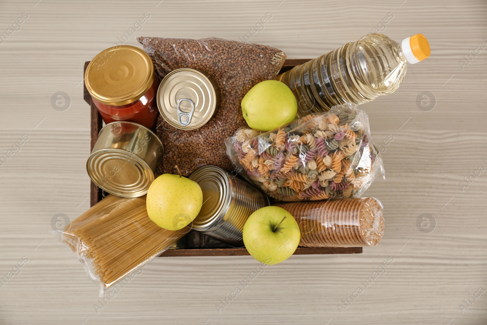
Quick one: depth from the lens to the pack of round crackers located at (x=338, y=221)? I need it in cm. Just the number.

45.8

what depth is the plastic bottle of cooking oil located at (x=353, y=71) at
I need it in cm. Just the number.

47.2

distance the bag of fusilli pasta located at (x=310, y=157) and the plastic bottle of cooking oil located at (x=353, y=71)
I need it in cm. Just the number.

13.0

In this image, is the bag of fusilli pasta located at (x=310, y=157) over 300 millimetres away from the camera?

yes

